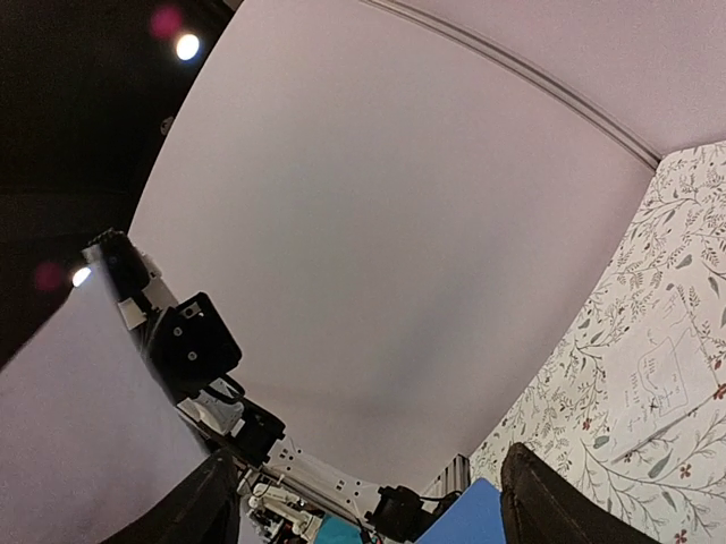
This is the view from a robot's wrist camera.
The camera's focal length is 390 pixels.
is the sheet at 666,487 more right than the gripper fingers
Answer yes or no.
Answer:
Yes
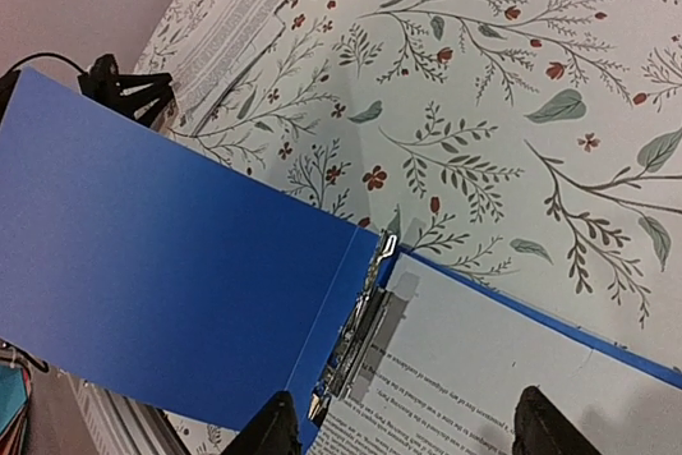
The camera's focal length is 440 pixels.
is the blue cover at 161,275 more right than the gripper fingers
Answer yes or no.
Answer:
No
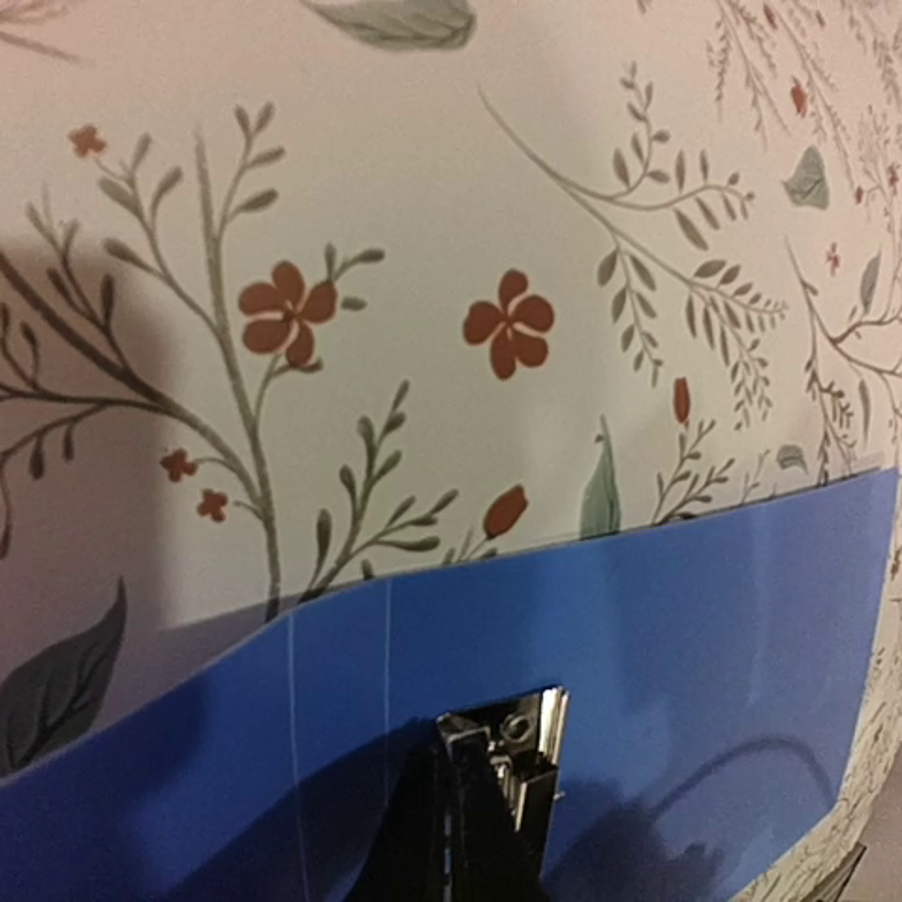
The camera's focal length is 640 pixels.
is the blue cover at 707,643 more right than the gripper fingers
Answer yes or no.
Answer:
Yes
